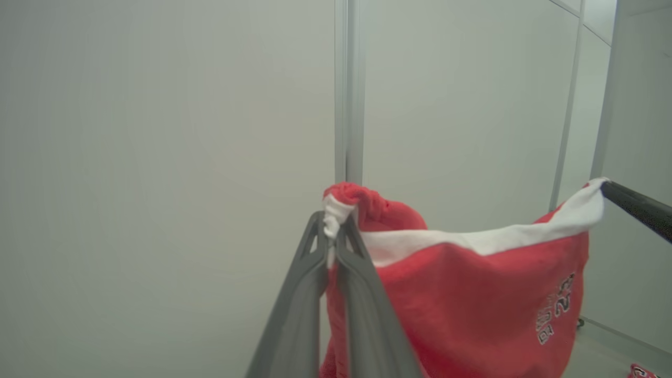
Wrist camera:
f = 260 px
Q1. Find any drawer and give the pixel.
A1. This photo doesn't show any drawer.

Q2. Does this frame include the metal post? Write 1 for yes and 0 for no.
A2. 1

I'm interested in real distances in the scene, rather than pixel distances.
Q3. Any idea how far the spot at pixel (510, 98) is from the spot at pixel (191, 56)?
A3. 759 mm

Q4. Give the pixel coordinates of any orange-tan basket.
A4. I'd need a view that shows the orange-tan basket, and this one doesn't.

